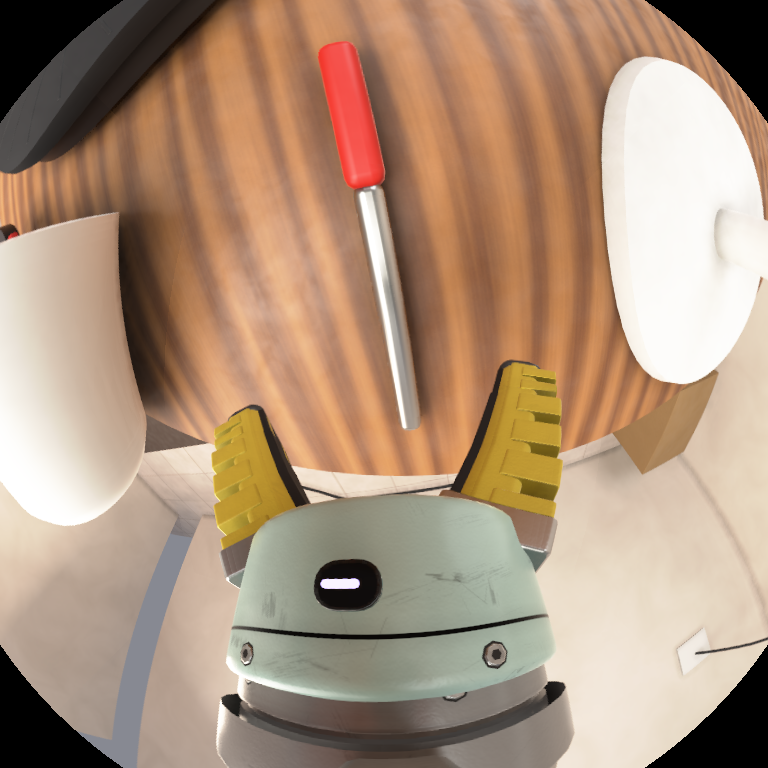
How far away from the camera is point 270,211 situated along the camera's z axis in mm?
176

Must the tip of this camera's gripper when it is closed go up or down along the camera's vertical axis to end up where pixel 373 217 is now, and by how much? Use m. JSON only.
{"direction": "up", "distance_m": 0.125}

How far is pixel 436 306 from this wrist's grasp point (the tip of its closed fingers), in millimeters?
137

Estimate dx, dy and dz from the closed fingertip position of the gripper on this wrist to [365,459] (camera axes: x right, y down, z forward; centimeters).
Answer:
(-2.1, 7.4, 20.0)

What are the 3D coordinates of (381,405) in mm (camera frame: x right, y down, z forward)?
(-2, 21, 275)

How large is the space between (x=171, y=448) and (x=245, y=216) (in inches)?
71.22

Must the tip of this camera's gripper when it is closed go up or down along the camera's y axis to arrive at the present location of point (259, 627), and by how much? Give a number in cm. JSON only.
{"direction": "down", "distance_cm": 2.2}

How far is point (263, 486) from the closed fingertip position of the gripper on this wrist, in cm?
5.9

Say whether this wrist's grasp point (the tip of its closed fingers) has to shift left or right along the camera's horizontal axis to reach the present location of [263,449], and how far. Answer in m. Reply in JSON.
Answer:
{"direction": "left", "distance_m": 0.040}

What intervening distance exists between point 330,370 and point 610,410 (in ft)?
1.154

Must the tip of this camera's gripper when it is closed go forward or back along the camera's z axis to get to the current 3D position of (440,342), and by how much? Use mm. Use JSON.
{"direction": "forward", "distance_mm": 121}

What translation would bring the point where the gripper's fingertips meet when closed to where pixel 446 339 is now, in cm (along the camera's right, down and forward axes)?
(5.5, -5.3, 11.9)

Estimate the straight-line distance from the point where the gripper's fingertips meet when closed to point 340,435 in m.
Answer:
0.190

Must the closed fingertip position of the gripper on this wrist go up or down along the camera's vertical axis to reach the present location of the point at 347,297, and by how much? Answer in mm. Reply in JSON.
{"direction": "up", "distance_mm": 84}

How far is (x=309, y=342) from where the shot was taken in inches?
9.39

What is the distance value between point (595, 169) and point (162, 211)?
0.387m

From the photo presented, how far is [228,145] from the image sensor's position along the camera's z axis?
0.140m

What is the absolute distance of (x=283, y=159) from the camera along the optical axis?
15.4 cm

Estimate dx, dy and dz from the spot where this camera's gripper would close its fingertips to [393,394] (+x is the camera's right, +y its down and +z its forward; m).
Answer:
(0.009, -0.005, 0.134)

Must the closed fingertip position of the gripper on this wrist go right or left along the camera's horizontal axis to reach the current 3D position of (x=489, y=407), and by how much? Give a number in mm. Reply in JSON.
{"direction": "right", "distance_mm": 35}
